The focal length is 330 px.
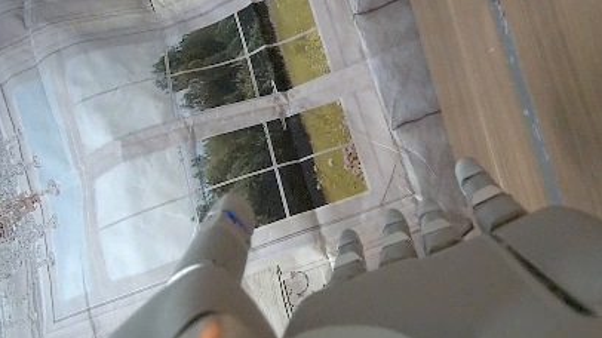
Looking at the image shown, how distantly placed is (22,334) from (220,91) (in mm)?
506

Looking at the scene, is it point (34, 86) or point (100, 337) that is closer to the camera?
point (100, 337)

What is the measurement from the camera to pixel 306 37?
560 mm

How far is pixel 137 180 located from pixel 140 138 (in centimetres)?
5.9

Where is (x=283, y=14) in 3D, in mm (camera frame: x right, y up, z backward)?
(-25, 240, -574)

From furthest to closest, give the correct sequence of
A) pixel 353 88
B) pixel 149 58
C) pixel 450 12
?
pixel 149 58
pixel 353 88
pixel 450 12

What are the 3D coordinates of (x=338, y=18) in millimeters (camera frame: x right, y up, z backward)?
(66, 228, -547)

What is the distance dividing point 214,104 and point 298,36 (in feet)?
0.569

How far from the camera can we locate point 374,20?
53.2cm

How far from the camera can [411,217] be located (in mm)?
477

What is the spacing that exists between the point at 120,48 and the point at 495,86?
589 mm

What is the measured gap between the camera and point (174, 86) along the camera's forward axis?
1.875ft

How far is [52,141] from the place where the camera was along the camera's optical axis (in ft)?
2.031

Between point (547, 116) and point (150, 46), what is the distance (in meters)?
0.601

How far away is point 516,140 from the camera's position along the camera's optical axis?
25.6 cm

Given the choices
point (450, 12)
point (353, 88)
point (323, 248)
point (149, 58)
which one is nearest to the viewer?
point (450, 12)

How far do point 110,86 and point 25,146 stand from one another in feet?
0.641

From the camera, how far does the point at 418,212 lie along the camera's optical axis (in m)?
0.477

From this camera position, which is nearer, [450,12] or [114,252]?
[450,12]

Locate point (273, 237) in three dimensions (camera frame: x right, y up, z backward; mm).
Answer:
(-37, -93, -491)

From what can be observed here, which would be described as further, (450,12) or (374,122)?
(374,122)

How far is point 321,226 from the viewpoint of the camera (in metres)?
0.487

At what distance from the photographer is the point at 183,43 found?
0.604 meters
